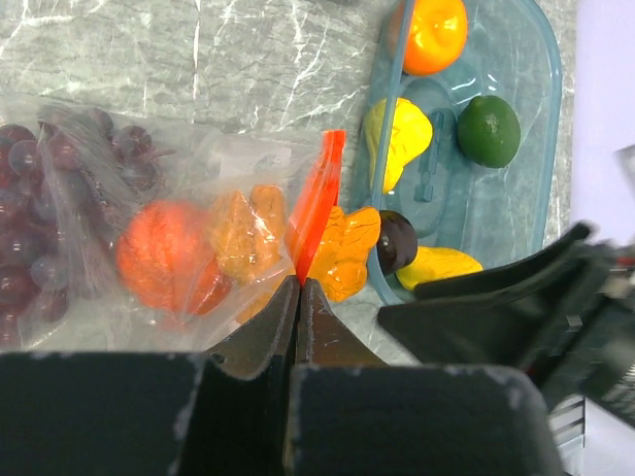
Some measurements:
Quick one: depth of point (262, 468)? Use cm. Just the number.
6.9
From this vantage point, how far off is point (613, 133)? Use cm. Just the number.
62.9
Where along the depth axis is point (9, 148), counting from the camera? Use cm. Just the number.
24.8
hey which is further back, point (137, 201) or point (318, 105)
point (318, 105)
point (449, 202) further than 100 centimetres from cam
no
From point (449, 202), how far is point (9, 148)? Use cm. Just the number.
41.9
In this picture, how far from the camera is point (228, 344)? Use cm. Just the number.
8.5
